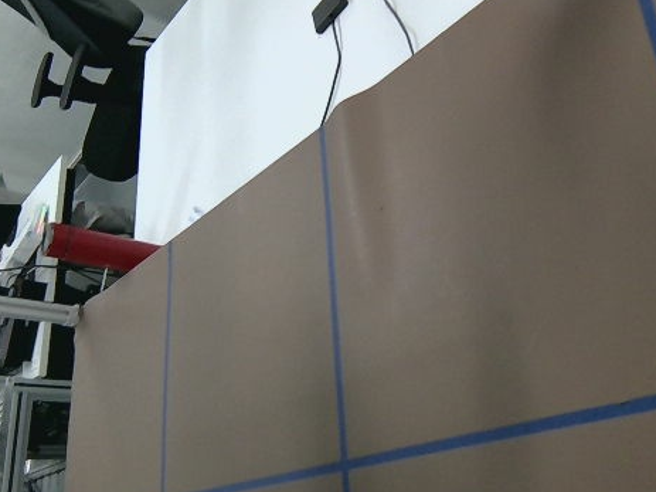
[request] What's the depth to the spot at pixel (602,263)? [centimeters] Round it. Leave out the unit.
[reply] 48
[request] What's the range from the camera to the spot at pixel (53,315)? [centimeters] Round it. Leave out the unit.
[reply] 131
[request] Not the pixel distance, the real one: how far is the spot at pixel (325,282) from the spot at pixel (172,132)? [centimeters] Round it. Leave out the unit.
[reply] 84
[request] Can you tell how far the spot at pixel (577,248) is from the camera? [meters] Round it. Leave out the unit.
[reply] 0.50
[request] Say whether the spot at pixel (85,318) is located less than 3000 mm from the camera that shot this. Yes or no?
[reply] yes
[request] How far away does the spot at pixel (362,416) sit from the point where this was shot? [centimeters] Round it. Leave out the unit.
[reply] 65
